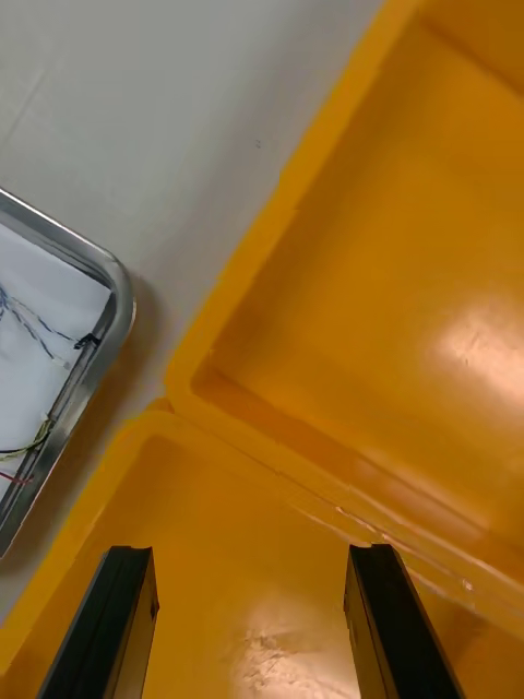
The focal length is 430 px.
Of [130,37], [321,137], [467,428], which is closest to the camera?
[321,137]

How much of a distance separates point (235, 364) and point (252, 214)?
0.340ft

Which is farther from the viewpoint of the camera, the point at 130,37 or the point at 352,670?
the point at 352,670

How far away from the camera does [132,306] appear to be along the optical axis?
0.267 meters

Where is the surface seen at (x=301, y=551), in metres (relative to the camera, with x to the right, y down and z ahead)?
(0.037, 0.153, 0.326)

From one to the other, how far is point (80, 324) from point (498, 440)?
1.031 feet

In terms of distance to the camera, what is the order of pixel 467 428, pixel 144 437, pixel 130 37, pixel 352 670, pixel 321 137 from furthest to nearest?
pixel 352 670, pixel 467 428, pixel 130 37, pixel 144 437, pixel 321 137

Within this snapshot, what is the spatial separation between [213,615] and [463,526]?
0.663 feet

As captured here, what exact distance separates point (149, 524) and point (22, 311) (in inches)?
7.02

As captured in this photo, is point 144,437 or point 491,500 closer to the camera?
point 144,437

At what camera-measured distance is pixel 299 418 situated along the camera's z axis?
311 millimetres

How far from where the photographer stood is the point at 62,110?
28.0cm

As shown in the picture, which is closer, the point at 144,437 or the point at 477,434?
the point at 144,437

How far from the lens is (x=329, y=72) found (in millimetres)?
282

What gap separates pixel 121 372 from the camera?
12.01 inches

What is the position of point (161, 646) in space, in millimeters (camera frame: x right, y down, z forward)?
(-72, 233, 334)

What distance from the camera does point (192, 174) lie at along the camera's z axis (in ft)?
0.947

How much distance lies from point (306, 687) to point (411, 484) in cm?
18.9

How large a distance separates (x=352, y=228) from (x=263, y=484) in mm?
178

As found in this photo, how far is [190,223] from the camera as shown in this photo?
0.961 ft

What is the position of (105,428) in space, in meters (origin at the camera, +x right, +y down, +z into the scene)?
(-0.106, 0.057, 0.311)

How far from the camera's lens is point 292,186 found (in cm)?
22.7

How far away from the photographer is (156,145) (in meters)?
0.285
